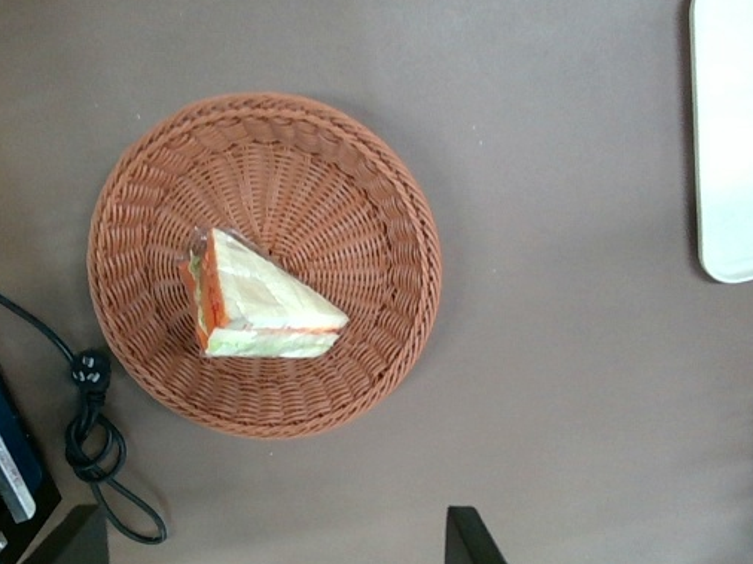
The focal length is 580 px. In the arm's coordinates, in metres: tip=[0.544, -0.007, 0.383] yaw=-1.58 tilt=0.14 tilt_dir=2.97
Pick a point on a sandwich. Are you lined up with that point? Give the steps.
Sandwich: pixel (255, 311)
Spot straight below the gripper: (317, 265)
Error right in the image ≈ -0.043 m
Error up in the image ≈ -0.015 m
Image right, in the arm's axes = (cos(yaw), sin(yaw)) = (cos(-1.58), sin(-1.58)) = (-0.009, -1.000)
Image up, in the arm's axes = (-sin(yaw), cos(yaw)) = (1.000, -0.009)
Move = error right × image right + error up × image up = -0.043 × (-0.009, -1.000) + (-0.015) × (1.000, -0.009) = (-0.015, 0.043) m
Target = tip + move = (0.544, -0.007) + (-0.015, 0.043) = (0.529, 0.036) m
Distance to move = √((-0.015)² + 0.043²) = 0.046 m
Lined up (within 0.02 m)? 0.046 ≥ 0.02, so no
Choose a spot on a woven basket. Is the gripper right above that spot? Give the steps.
Woven basket: pixel (282, 170)
Spot straight below the gripper: (317, 265)
Error right in the image ≈ -0.029 m
Error up in the image ≈ 0.082 m
Image right, in the arm's axes = (cos(yaw), sin(yaw)) = (cos(-1.58), sin(-1.58)) = (-0.009, -1.000)
Image up, in the arm's axes = (-sin(yaw), cos(yaw)) = (1.000, -0.009)
Move = error right × image right + error up × image up = -0.029 × (-0.009, -1.000) + 0.082 × (1.000, -0.009) = (0.082, 0.028) m
Target = tip + move = (0.544, -0.007) + (0.082, 0.028) = (0.626, 0.021) m
Distance to move = √(0.082² + 0.028²) = 0.087 m
Lined up (within 0.02 m)? 0.087 ≥ 0.02, so no
